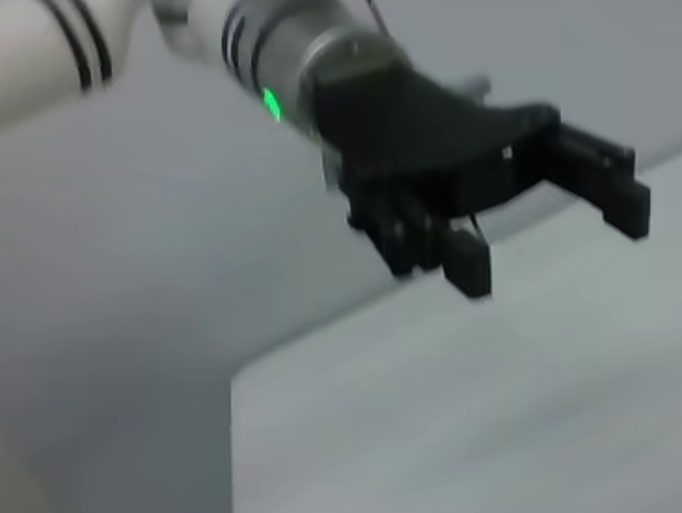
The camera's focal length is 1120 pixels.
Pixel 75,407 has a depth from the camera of 89.8 cm.
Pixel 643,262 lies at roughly 73.7 cm from the camera.
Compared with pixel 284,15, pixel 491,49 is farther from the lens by 32.0 cm.
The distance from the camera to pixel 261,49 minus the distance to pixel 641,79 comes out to -34.0 cm.
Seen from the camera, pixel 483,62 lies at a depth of 84.8 cm.
